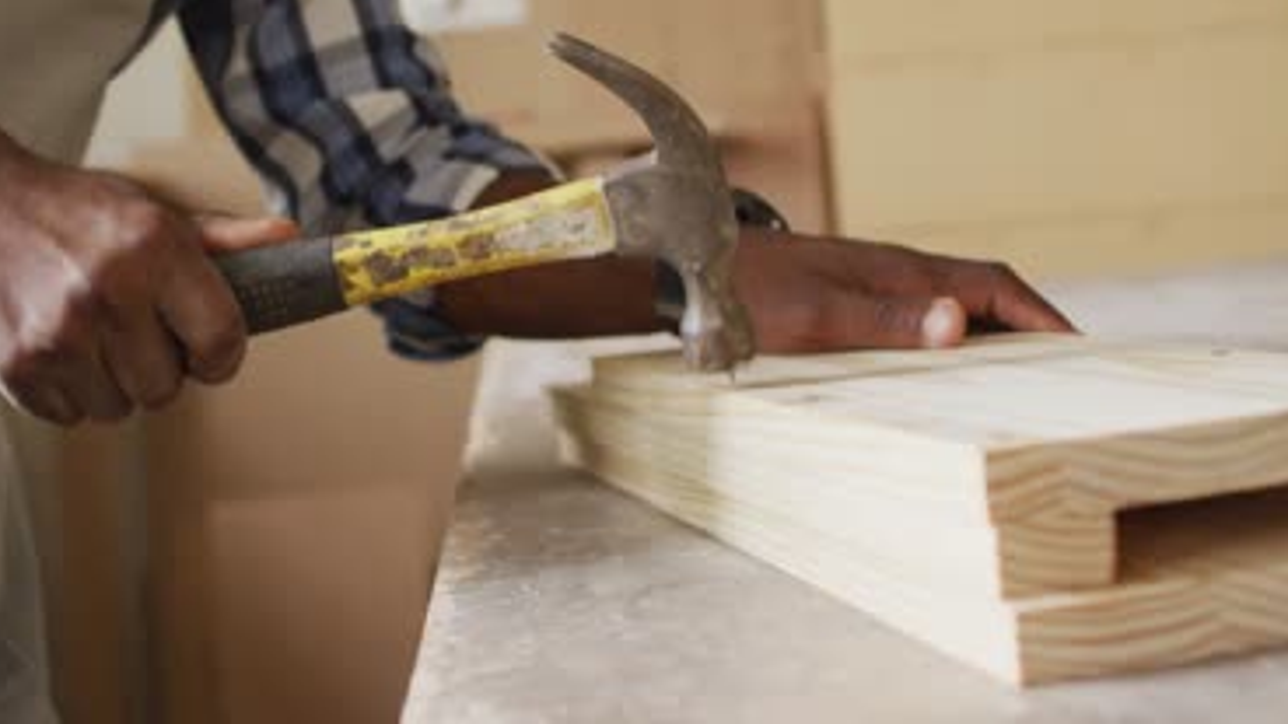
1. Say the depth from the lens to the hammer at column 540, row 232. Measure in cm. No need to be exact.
Maybe 98cm.
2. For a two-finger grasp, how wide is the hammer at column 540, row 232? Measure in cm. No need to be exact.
I'd say 14cm.
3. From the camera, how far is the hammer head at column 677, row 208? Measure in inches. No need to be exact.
38in, roughly.
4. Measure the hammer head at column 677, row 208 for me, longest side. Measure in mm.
135mm.
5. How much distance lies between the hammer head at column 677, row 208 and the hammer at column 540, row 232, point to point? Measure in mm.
I get 56mm.
